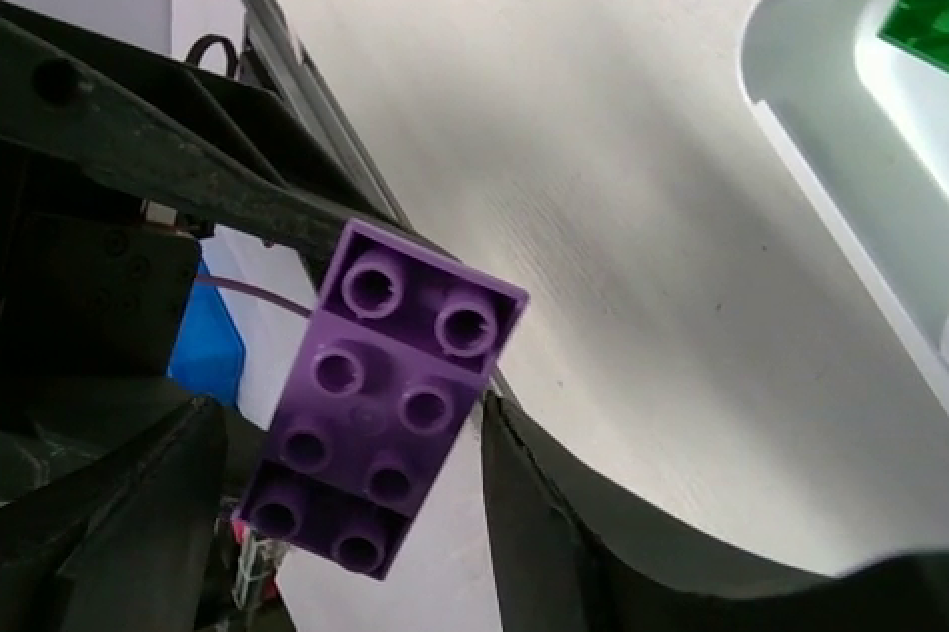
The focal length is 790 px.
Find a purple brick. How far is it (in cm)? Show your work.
Location: (411, 329)
Endpoints: (293, 369), (455, 439)
Size in pixels = sqrt((455 - 293)^2 + (439 - 369)^2) = 176 px
Real size: about 3.1 cm
Depth = focal length * real size / size in pixels = 790 * 3.1 / 176 = 13.9 cm
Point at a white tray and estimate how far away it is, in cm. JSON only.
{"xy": [903, 155], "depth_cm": 19.0}
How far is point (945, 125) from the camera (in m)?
0.18
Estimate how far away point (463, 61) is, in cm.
36.0
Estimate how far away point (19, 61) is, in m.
0.13
